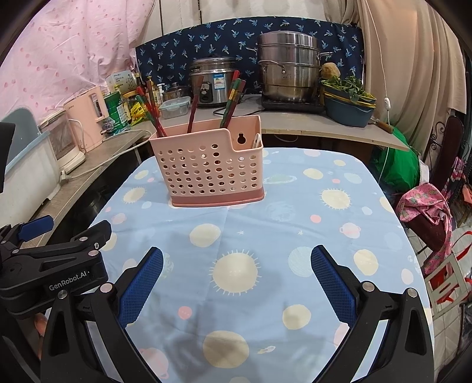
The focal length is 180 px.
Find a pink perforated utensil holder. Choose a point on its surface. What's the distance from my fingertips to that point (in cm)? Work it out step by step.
Where the fingertips would meet: at (238, 248), depth ≈ 12.9 cm
Pink perforated utensil holder: at (211, 168), depth ≈ 29.4 cm
Ahead = object depth - fingertip depth = 29.4 - 12.9 = 16.5 cm
Right of the fingertips ≈ -4.3 cm
Down from the fingertips ≈ -8.5 cm
Total distance = √(ahead² + right² + down²) = √(16.5² + (-4.3)² + (-8.5)²) = 19.1 cm
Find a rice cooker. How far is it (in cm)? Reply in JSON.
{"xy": [212, 81], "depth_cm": 70.6}
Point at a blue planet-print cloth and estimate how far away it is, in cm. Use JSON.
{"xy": [265, 224], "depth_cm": 29.5}
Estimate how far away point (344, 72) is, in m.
0.707
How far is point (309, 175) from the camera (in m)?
0.390
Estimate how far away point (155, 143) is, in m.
0.268
